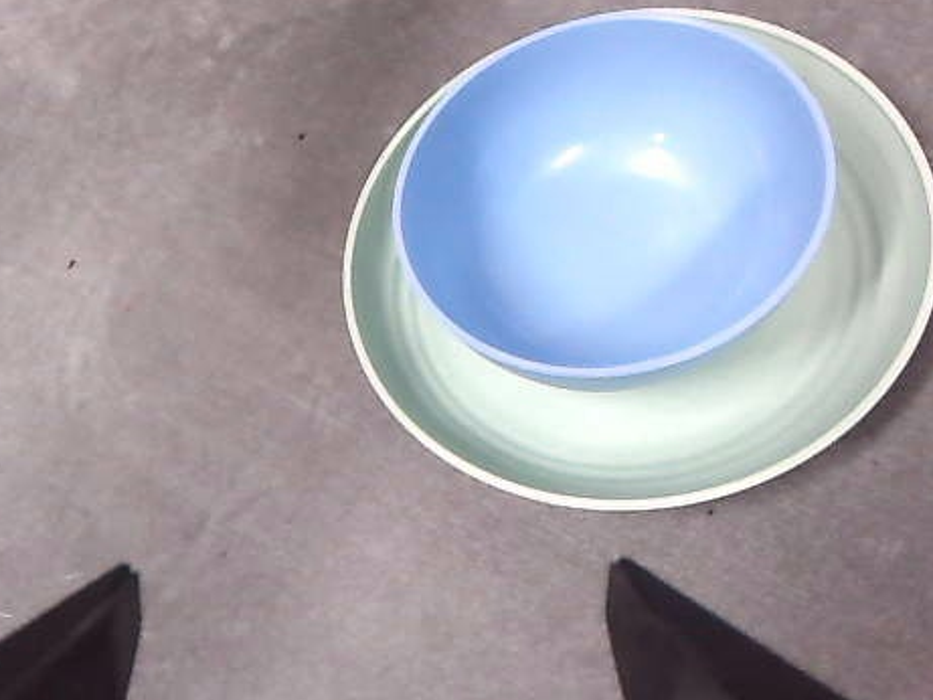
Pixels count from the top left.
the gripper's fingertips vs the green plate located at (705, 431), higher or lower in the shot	lower
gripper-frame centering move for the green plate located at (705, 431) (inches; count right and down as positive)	(4.4, 2.3)
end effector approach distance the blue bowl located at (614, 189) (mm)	258
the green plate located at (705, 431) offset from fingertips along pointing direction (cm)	17.5
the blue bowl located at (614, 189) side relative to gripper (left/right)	right
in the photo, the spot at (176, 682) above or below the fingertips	below
